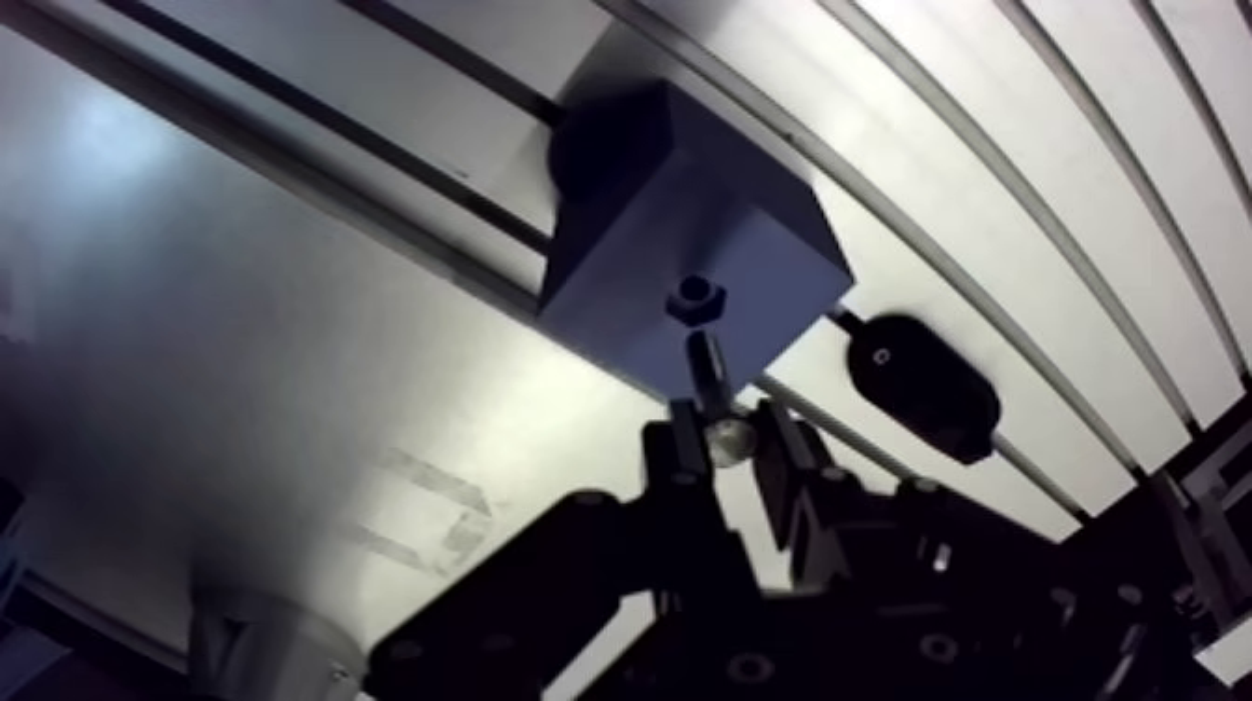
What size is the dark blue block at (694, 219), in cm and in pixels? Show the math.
Physical size ≈ 9.2 cm
Edges: (594, 355), (751, 144)
Size in pixels = sqrt((751 - 594)^2 + (355 - 144)^2) = 263 px
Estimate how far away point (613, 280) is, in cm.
22.1
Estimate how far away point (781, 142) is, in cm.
26.0
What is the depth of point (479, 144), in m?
0.267
